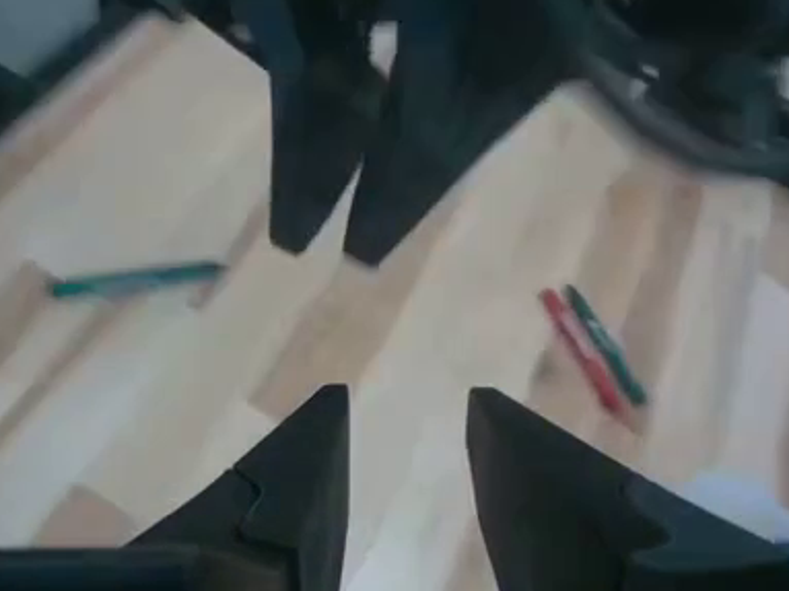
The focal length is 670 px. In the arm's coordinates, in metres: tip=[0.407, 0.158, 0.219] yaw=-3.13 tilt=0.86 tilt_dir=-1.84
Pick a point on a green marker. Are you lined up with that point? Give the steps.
Green marker: at (600, 336)
Spot straight below the gripper: (215, 550)
Gap right in the picture ~ 0.233 m
Gap up in the picture ~ 0.135 m
Picture right, in the arm's axes = (cos(yaw), sin(yaw)) = (cos(-3.13), sin(-3.13)) = (-1.000, -0.012)
Picture up, in the arm's axes = (-sin(yaw), cos(yaw)) = (0.012, -1.000)
Move = gap right * picture right + gap up * picture up = 0.233 * (-1.000, -0.012) + 0.135 * (0.012, -1.000) = (-0.231, -0.138) m
Goal = tip + move = (0.407, 0.158) + (-0.231, -0.138) = (0.176, 0.020) m
Length of the move = sqrt((-0.231)**2 + (-0.138)**2) = 0.269 m
Lined up (within 0.02 m)? 0.269 >= 0.02, so no
